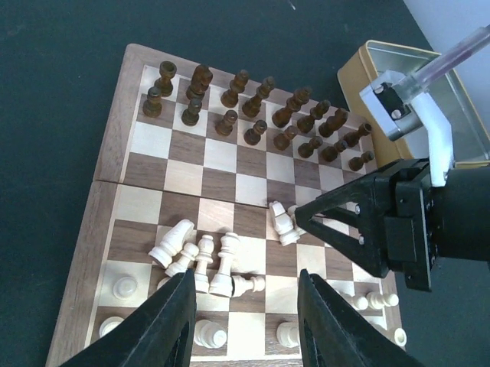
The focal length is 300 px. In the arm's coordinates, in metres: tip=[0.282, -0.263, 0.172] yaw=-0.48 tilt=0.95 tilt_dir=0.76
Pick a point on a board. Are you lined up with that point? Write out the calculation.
Board: at (164, 171)
Going straight down, the gripper lands at: (162, 308)
Gap right in the picture ≈ -0.016 m
Gap up in the picture ≈ 0.104 m
Picture right, in the arm's axes = (cos(yaw), sin(yaw)) = (cos(-0.48), sin(-0.48)) = (0.887, -0.462)
Picture up, in the arm's axes = (-sin(yaw), cos(yaw)) = (0.462, 0.887)
Move = gap right × picture right + gap up × picture up = -0.016 × (0.887, -0.462) + 0.104 × (0.462, 0.887) = (0.034, 0.100) m
New position = tip + move = (0.282, -0.263) + (0.034, 0.100) = (0.316, -0.163) m
Length of the move = √(0.034² + 0.100²) = 0.106 m
Lined up (within 0.02 m)? 0.106 ≥ 0.02, so no
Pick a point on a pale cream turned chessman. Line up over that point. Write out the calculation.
Pale cream turned chessman: at (171, 244)
Going straight down, the gripper lands at: (162, 308)
Gap right in the picture ≈ -0.006 m (as if seen from straight overhead; perspective puts the point's pixel right of the landing spot)
Gap up in the picture ≈ 0.042 m
Picture right, in the arm's axes = (cos(yaw), sin(yaw)) = (cos(-0.48), sin(-0.48)) = (0.887, -0.462)
Picture up, in the arm's axes = (-sin(yaw), cos(yaw)) = (0.462, 0.887)
Move = gap right × picture right + gap up × picture up = -0.006 × (0.887, -0.462) + 0.042 × (0.462, 0.887) = (0.014, 0.040) m
New position = tip + move = (0.282, -0.263) + (0.014, 0.040) = (0.296, -0.223) m
Length of the move = √(0.014² + 0.040²) = 0.042 m
Lined up before the move (within 0.02 m)? 0.042 ≥ 0.02, so no
